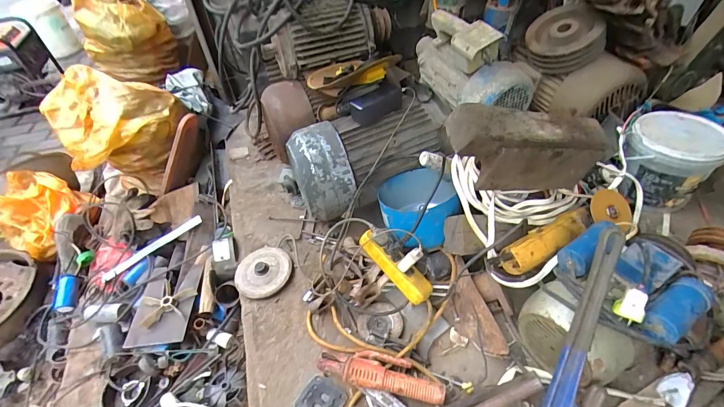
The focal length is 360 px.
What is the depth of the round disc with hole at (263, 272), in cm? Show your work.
Opposite edges: (235, 273), (291, 272)
Real size ≈ 14.2 cm
Apparent size = √((291 - 235)² + (273 - 272)²) = 56 px
Distance from the camera = focal length × real size / apparent size = 360 × 14.2 / 56 = 91.3 cm
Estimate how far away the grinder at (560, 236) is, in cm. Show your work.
Opposite edges: (488, 260), (628, 203)
Real size ≈ 29.8 cm
Apparent size = √((628 - 488)² + (260 - 203)²) = 151 px
Distance from the camera = focal length × real size / apparent size = 360 × 29.8 / 151 = 71.0 cm
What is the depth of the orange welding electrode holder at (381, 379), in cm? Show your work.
Opposite edges: (318, 361), (446, 388)
Real size ≈ 23.9 cm
Apparent size = √((446 - 318)² + (388 - 361)²) = 131 px
Distance from the camera = focal length × real size / apparent size = 360 × 23.9 / 131 = 65.7 cm
